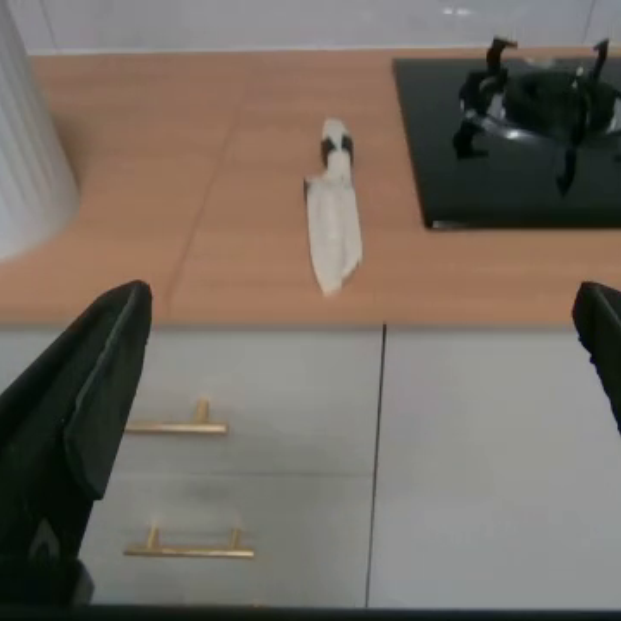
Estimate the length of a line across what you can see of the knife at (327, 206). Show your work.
True size ≈ 4.1 cm
Edge pixels: (305, 209), (355, 204)
Apparent size = √((355 − 305)² + (209 − 204)²) = 50 px
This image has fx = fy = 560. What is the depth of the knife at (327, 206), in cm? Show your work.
Depth = focal length × true size ÷ apparent size = 560 × 4.1 ÷ 50 = 45.9 cm
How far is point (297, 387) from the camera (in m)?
0.490
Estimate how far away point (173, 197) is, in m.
0.483
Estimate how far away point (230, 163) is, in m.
0.527
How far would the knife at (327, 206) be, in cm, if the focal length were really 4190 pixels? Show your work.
Depth = focal length × true size ÷ apparent size = 4190 × 4.1 ÷ 50 = 343.6 cm
